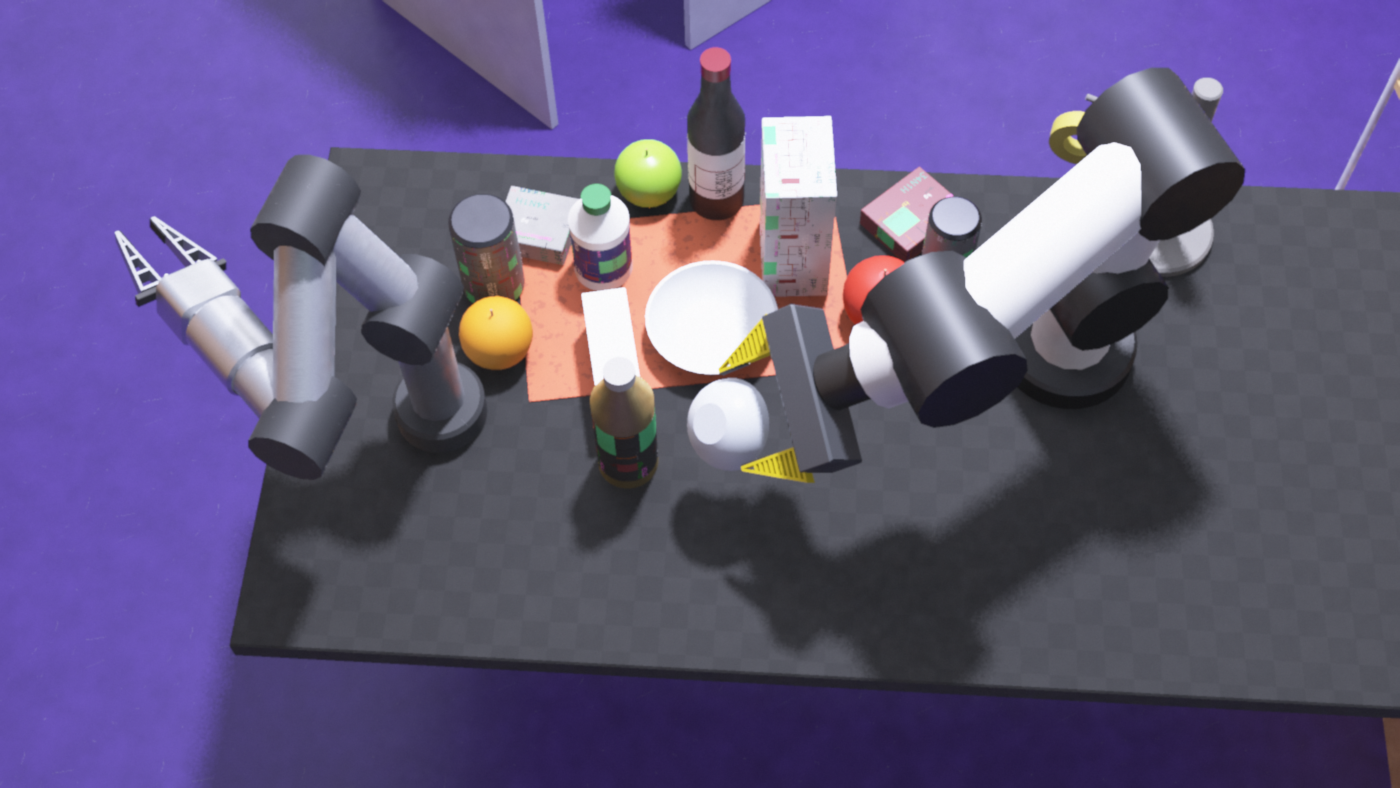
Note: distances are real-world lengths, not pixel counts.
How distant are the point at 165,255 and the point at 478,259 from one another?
3.534 ft

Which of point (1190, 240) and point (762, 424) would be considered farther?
point (1190, 240)

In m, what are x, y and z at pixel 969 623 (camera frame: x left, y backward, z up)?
(-0.257, -1.724, -0.219)

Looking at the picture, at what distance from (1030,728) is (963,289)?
986 mm

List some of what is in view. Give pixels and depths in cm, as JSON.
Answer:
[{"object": "can", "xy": [486, 248], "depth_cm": 180.2}, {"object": "bottle", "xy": [716, 142], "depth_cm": 183.6}]

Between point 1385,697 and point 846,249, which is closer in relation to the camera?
point 1385,697

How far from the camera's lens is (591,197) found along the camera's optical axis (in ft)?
5.958

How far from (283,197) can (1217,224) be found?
99.7cm

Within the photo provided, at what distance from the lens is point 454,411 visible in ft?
5.902

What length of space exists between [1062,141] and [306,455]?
833mm

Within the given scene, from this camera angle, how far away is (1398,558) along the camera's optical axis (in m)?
1.751

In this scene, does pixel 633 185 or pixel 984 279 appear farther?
pixel 633 185

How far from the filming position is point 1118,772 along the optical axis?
2308 millimetres

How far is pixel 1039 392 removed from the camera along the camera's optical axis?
182.2cm

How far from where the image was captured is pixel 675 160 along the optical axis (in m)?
1.933

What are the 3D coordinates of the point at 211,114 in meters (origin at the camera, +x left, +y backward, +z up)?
(0.771, -2.852, 0.441)

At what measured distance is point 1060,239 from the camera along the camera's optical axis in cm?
153.8

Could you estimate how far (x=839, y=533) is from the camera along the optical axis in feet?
5.814
